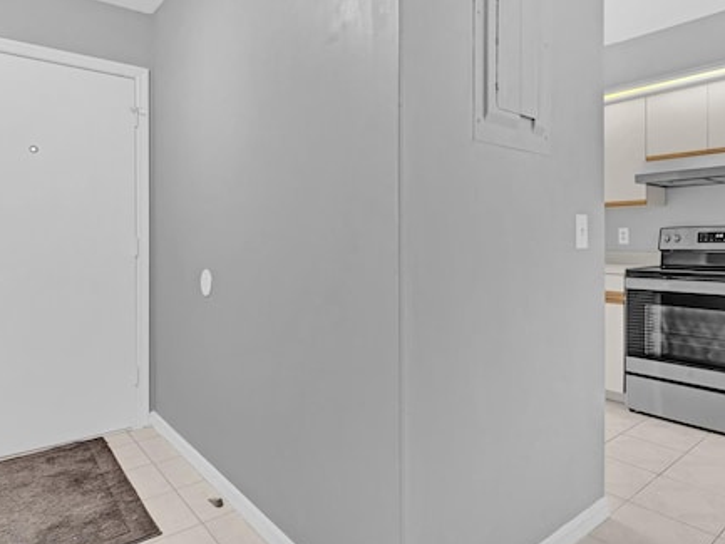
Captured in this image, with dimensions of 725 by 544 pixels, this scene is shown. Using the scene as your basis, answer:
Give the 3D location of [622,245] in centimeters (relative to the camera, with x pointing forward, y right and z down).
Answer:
(377, 203, -21)

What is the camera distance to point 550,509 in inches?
69.6

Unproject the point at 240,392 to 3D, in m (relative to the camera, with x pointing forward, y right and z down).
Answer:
(2.25, -0.49, 0.50)

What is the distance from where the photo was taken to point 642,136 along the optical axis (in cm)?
337

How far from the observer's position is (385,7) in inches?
53.1

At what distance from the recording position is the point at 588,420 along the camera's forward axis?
6.32 feet

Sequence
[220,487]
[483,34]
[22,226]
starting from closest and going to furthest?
1. [483,34]
2. [220,487]
3. [22,226]

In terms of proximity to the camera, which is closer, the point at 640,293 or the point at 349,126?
the point at 349,126

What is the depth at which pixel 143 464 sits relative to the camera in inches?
111

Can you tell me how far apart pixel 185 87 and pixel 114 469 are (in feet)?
6.46

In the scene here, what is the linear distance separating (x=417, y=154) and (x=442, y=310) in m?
0.43

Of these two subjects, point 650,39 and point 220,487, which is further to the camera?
point 650,39

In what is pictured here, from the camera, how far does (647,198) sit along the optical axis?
3.37 metres

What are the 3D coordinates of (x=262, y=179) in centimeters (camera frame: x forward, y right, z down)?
(203, -38, -36)

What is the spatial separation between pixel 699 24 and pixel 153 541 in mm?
4204

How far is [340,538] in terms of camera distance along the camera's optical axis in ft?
5.34

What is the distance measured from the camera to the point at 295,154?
1.81 metres

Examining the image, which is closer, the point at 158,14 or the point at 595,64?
the point at 595,64

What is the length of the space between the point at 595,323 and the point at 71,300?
2790 millimetres

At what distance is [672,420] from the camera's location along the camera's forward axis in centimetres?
296

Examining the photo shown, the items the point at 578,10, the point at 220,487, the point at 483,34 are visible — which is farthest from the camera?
the point at 220,487

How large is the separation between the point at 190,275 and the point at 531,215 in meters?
1.82

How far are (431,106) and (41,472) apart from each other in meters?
2.69
